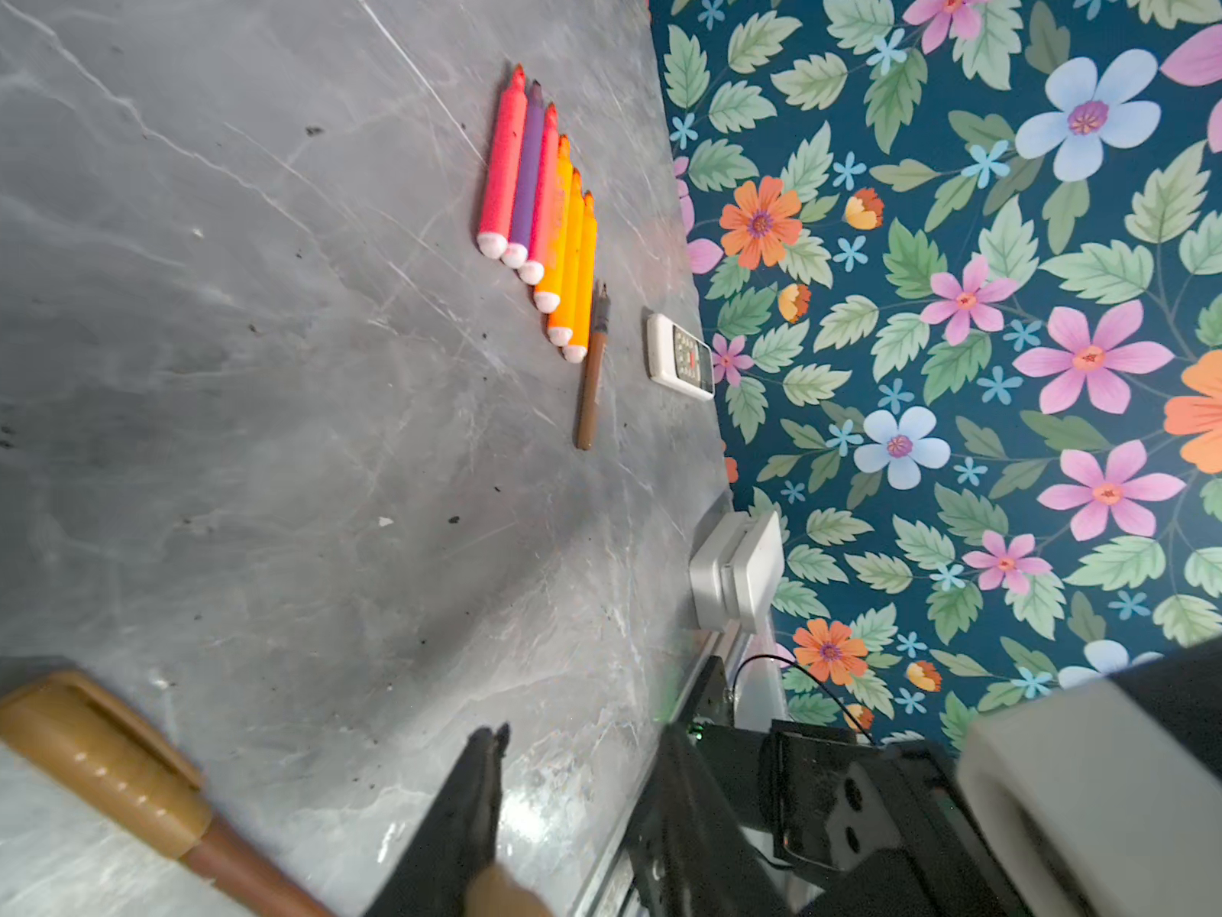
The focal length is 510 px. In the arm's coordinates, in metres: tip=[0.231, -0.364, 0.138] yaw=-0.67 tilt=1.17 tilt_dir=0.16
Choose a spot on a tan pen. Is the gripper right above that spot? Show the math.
Tan pen: at (65, 724)
Where the gripper would land: (588, 751)
Gap right in the image ≈ -0.045 m
Gap up in the image ≈ 0.000 m
Image right, in the arm's axes = (cos(yaw), sin(yaw)) = (cos(-0.67), sin(-0.67)) = (0.784, -0.621)
Image up, in the arm's axes = (-sin(yaw), cos(yaw)) = (0.621, 0.784)
Move = gap right × image right + gap up × image up = -0.045 × (0.784, -0.621) + 0.000 × (0.621, 0.784) = (-0.035, 0.028) m
New position = tip + move = (0.231, -0.364) + (-0.035, 0.028) = (0.196, -0.336) m
Length of the move = √((-0.035)² + 0.028²) = 0.045 m
Lined up (within 0.02 m)? 0.045 ≥ 0.02, so no
